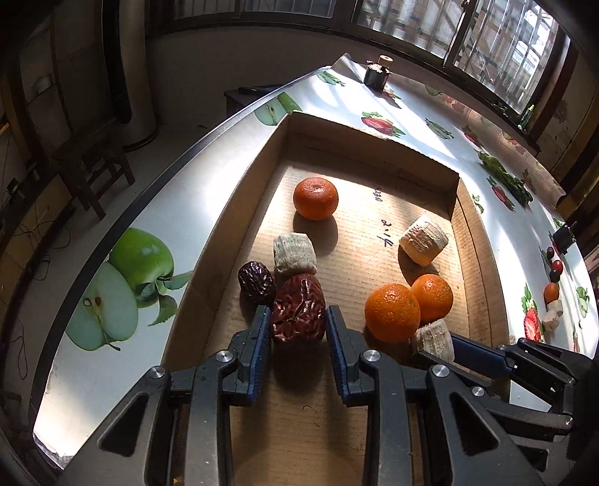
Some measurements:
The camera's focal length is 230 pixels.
So is the wrinkled red dried date at (298, 312) further from the camera than 5 cm, would you say?
A: Yes
B: No
A

please estimate depth for the spot at pixel (134, 189)
A: 30.9 cm
B: 202.6 cm
C: 108.2 cm
D: 57.8 cm
C

Need to know how much deeper the spot at pixel (286, 230) is than the spot at pixel (437, 307).
A: 3.9 cm
B: 12.2 cm
C: 6.9 cm
A

How far is the spot at pixel (225, 271) from where the picture was taken?
A: 13.2 cm
B: 19.5 cm
C: 8.9 cm
A

What depth does the camera see the spot at pixel (137, 140) at?
A: 425.9 cm
B: 230.3 cm
C: 124.5 cm
D: 67.3 cm
C

Could you estimate how far the spot at pixel (187, 264) is from the camera?
A: 13.6 cm
B: 2.2 cm
C: 7.4 cm
D: 4.0 cm
A

What depth does the camera see the spot at pixel (254, 406) at?
A: 46.2 cm
B: 21.6 cm
C: 99.0 cm
D: 10.1 cm
D

